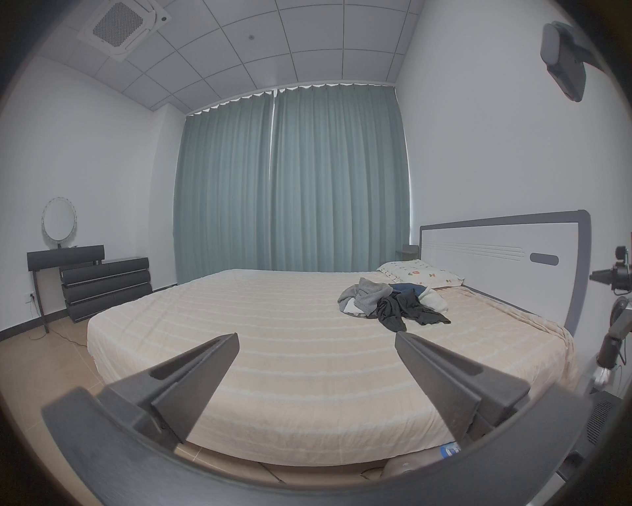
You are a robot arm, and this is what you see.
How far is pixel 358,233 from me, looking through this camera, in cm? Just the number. 193.6
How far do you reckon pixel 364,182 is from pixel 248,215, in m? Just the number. 1.487
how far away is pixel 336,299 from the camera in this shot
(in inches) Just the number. 35.7
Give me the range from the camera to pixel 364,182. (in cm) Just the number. 187.4
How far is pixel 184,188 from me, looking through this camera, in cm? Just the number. 212.4
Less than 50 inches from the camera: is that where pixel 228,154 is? Nope.
